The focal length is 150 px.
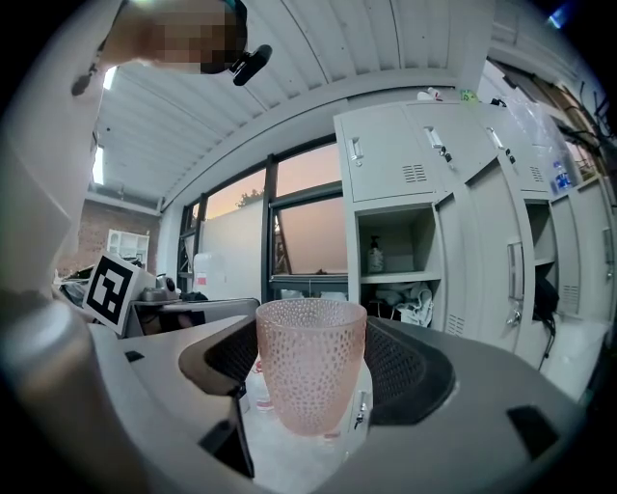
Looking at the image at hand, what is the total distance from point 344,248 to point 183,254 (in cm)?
325.5

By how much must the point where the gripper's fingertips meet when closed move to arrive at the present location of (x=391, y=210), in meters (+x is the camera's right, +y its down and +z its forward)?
(0.265, -0.165, 0.302)

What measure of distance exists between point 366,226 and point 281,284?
99.2 centimetres

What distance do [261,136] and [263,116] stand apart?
247mm

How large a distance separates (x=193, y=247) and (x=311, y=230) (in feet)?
7.112

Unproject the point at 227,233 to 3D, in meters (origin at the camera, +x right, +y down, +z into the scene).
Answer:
(-1.122, -0.192, 1.853)

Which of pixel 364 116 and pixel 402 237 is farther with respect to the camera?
pixel 402 237

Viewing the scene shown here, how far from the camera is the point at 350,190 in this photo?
452 mm

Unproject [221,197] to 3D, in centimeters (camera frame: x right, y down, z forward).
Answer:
(-144.1, -82.0, 213.4)

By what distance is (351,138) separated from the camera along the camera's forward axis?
46.8cm

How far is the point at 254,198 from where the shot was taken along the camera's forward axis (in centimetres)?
172.6

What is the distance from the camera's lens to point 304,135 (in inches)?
53.78

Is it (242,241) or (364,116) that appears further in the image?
(242,241)

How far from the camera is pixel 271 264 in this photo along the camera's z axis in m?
1.423

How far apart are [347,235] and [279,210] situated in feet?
4.129

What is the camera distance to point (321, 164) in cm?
141.6

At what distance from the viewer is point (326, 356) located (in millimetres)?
61

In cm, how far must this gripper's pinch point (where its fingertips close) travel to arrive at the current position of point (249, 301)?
7.4

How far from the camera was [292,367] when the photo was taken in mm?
63

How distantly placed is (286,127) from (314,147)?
37.3 centimetres

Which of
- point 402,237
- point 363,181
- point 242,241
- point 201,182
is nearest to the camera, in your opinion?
point 363,181

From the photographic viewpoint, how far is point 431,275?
365mm

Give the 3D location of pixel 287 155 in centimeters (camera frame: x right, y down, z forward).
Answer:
(-25.3, -111.1, 160.1)

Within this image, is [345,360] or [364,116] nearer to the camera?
[345,360]

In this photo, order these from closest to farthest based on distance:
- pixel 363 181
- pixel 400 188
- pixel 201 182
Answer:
pixel 400 188, pixel 363 181, pixel 201 182

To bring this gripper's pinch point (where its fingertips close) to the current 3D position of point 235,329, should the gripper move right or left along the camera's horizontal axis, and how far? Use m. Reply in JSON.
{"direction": "left", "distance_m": 0.029}

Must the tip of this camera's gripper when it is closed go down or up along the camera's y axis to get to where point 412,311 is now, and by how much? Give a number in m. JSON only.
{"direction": "down", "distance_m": 0.189}
